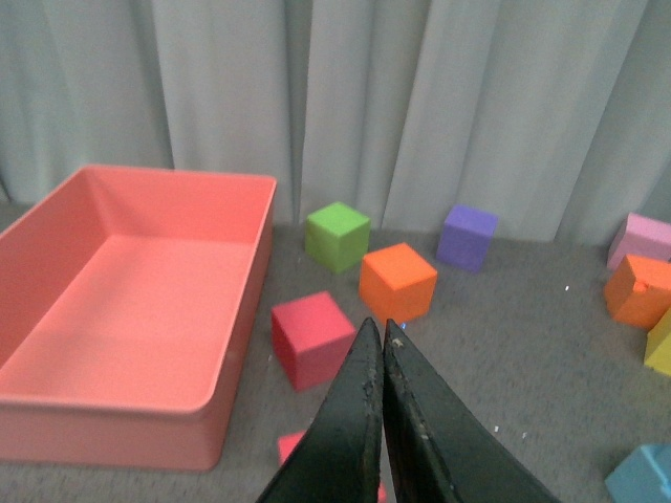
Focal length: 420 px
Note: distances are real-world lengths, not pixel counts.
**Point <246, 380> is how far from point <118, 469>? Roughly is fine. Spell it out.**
thirteen centimetres

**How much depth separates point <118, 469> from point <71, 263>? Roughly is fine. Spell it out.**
seventeen centimetres

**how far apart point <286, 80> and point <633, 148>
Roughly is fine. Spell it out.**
forty-eight centimetres

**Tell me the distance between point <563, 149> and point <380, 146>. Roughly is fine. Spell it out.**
twenty-five centimetres

